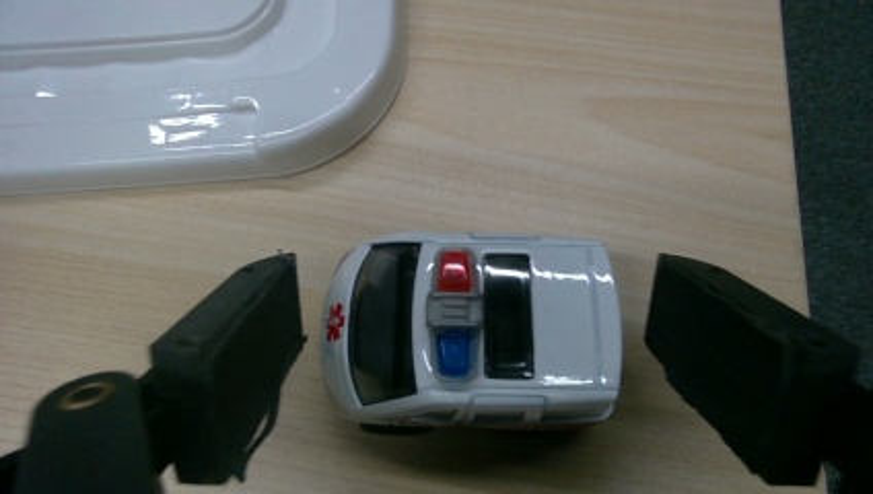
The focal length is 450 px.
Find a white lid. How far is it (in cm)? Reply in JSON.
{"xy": [165, 91], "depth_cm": 12.8}
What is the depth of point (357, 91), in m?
0.120
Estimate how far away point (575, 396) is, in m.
0.083
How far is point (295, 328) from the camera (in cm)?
8.6
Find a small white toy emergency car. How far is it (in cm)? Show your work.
Position in the image: (470, 336)
Edges: (471, 235), (471, 425)
Apparent size = 425 − 235 = 190 px
Actual size ≈ 3.7 cm
Distance = focal length × actual size ÷ apparent size = 450 × 3.7 ÷ 190 = 8.8 cm
